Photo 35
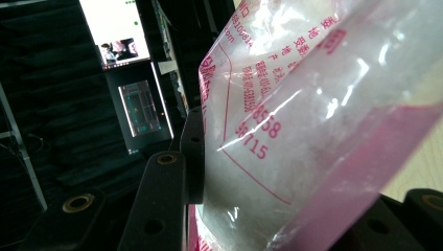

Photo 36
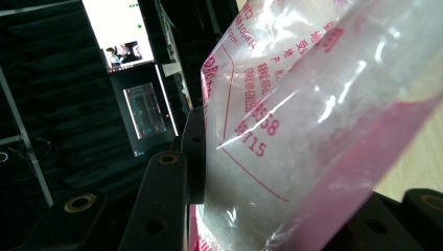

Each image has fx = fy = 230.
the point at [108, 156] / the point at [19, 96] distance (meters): 1.12
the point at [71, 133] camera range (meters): 2.52
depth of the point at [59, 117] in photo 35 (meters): 2.46
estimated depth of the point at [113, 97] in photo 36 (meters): 2.52
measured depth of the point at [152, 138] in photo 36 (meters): 2.01
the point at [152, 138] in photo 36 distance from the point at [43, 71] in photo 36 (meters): 1.55
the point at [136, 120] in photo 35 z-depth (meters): 1.95
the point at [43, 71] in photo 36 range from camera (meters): 2.43
